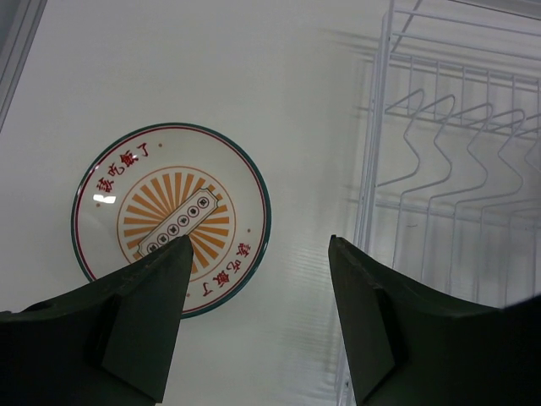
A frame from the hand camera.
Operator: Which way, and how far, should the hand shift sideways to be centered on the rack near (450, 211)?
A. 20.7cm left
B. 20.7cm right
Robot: B
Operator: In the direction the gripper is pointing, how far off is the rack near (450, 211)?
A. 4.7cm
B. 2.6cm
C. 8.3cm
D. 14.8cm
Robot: D
